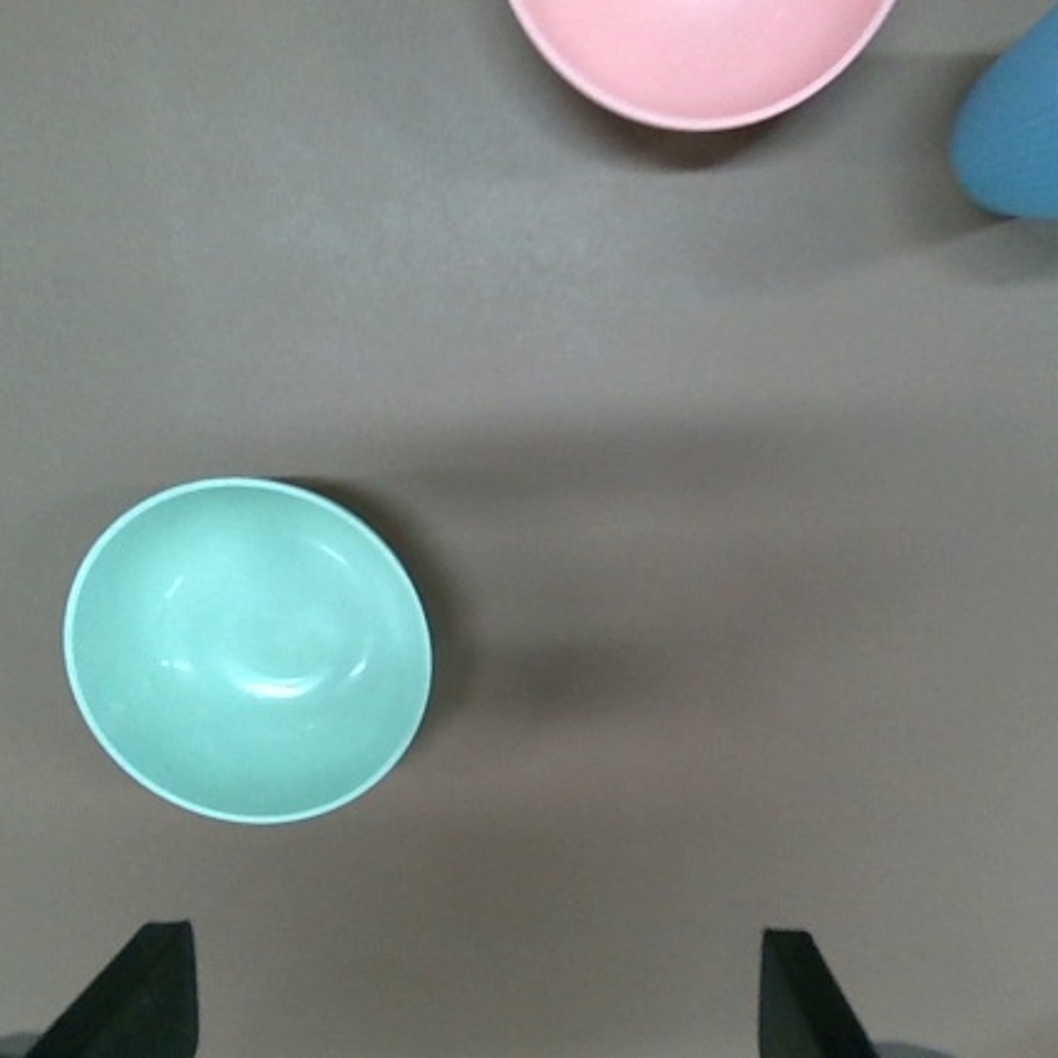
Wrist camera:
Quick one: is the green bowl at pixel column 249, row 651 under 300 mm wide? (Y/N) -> Y.
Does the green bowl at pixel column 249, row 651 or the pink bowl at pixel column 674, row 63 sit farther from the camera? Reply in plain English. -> Looks like the green bowl.
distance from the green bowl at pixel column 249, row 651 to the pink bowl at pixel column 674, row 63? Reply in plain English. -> About 278 mm.
